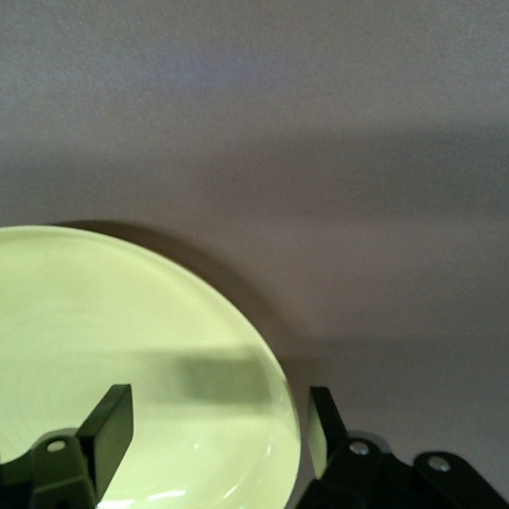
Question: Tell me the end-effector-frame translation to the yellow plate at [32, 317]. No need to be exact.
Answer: left: 8 cm, up: 3 cm, forward: 1 cm

